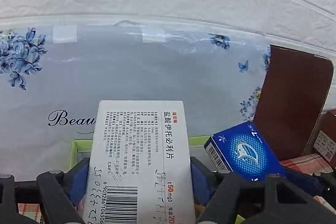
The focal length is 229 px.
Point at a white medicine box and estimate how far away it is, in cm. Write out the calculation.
Position in the image: (142, 153)
Opposite edges: (89, 161), (190, 163)
Apparent size = √((190 − 89)² + (163 − 161)²) = 101 px
True size ≈ 6.3 cm
Depth = focal length × true size / apparent size = 229 × 6.3 / 101 = 14.3 cm
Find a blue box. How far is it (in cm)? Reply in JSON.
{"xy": [244, 153], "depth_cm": 18.2}
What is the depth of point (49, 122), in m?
0.303
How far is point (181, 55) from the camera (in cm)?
28.8
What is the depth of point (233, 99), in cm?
33.4
